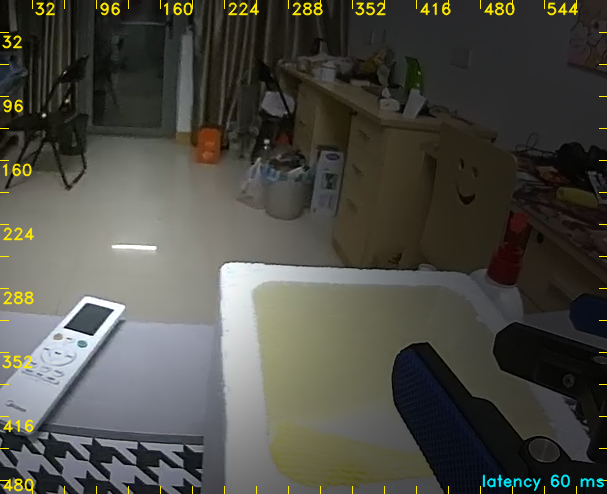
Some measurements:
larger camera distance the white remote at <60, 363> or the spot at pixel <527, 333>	the white remote at <60, 363>
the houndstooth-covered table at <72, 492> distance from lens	11.0 inches
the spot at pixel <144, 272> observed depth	75.5 inches
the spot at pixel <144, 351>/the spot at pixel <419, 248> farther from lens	the spot at pixel <419, 248>
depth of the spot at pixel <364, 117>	77.8 inches
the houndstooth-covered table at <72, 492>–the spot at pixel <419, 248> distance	55.0 inches
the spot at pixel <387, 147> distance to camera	71.1 inches
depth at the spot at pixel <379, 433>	13.4 inches
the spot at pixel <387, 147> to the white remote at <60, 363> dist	63.2 inches
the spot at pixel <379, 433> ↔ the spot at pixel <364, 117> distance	70.0 inches
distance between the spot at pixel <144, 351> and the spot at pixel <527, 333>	14.3 inches
